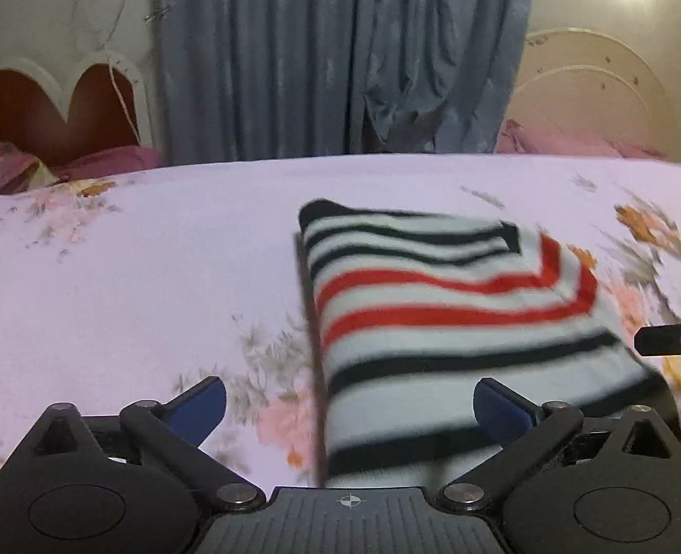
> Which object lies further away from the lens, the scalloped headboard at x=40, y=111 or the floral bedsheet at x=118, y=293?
Looks like the scalloped headboard.
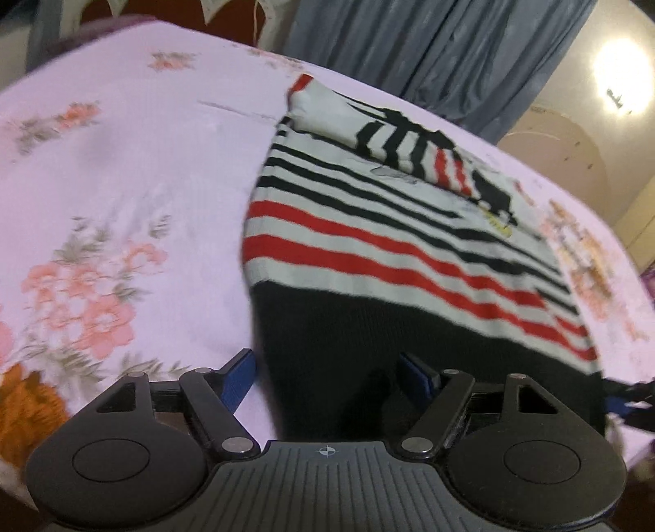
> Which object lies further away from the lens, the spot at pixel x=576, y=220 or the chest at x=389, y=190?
Looks like the spot at pixel x=576, y=220.
